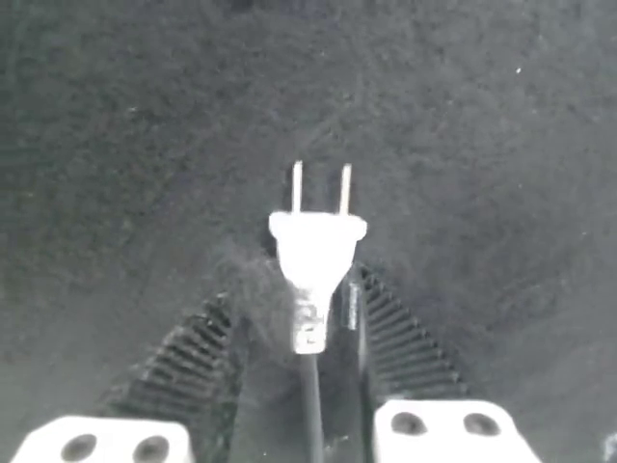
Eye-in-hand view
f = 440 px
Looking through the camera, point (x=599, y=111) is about 12 cm away.
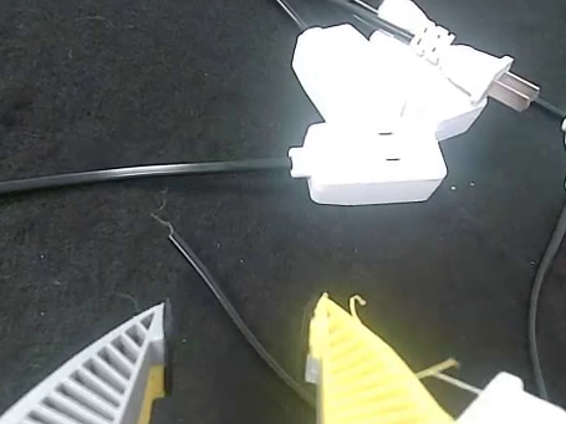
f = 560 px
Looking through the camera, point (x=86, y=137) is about 22 cm away.
